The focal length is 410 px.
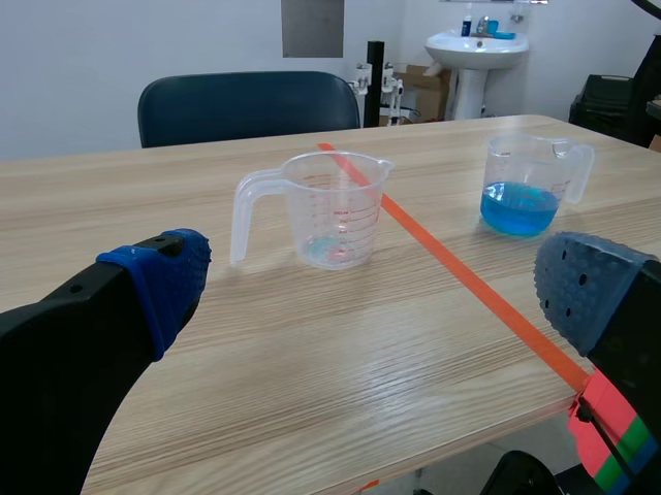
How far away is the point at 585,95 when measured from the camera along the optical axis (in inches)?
84.71

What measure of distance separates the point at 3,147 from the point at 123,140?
0.362 metres

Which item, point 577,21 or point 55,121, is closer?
point 55,121

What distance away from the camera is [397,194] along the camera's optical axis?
0.523m

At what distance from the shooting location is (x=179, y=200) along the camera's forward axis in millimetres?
491

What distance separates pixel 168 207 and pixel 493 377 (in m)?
0.387

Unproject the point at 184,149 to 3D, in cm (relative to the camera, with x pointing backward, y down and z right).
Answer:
(-65.1, -17.1, -24.1)

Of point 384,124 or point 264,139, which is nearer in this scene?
point 264,139

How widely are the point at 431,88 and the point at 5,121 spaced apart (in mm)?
2188

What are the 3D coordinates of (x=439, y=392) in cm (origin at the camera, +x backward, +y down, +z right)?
(-26.2, 8.9, 6.8)

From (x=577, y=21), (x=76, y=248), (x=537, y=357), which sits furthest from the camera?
(x=577, y=21)

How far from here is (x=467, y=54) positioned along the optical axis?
2.164 metres

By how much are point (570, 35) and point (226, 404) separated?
9.475ft

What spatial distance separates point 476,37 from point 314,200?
104.69 inches

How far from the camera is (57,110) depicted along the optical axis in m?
1.349

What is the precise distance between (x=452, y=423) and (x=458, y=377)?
3.7cm

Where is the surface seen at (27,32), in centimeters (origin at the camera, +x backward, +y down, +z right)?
(-121.6, -67.3, -92.6)

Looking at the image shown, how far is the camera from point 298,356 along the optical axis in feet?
0.936

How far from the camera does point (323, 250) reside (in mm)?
358

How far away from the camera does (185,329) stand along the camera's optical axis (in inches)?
11.93

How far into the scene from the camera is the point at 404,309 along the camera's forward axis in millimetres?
331

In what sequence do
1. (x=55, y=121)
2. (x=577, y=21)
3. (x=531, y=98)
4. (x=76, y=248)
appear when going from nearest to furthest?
(x=76, y=248), (x=55, y=121), (x=577, y=21), (x=531, y=98)

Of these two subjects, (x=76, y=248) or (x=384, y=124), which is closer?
(x=76, y=248)
